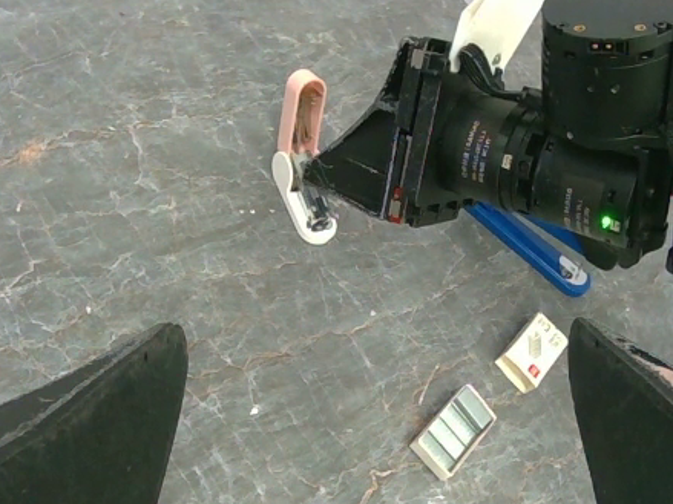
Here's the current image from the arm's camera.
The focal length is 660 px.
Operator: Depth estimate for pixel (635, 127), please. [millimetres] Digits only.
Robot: 269
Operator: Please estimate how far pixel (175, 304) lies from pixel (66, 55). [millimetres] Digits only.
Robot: 184
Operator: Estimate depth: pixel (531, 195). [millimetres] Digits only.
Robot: 318
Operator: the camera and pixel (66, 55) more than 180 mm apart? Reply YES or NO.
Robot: YES
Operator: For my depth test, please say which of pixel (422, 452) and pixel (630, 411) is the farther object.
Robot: pixel (422, 452)
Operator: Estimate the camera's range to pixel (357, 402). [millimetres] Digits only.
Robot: 407
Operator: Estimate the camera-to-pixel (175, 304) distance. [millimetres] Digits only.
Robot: 391
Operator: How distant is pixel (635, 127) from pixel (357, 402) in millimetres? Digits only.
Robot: 229
